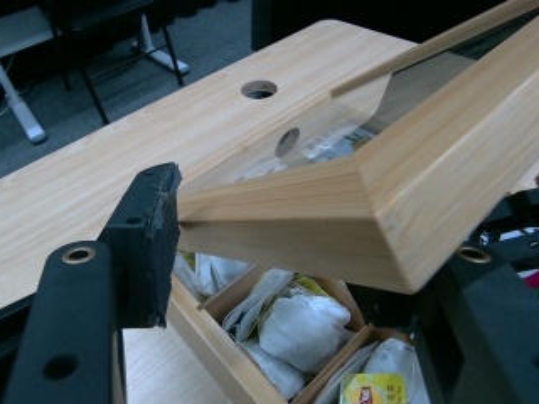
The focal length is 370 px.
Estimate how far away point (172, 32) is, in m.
2.318
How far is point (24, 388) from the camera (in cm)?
4.7
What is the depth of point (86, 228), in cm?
35.6
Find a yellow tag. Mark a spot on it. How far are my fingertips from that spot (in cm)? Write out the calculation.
Where the fingertips would meet: pixel (260, 208), depth ≈ 11.2 cm
Yellow tag: pixel (379, 388), depth ≈ 18.0 cm
Ahead = object depth − fingertip depth = 18.0 − 11.2 = 6.8 cm
Right of the fingertips ≈ 6.6 cm
Down from the fingertips ≈ 9.0 cm
Total distance = √(ahead² + right² + down²) = √(6.8² + 6.6² + 9.0²) = 13.1 cm
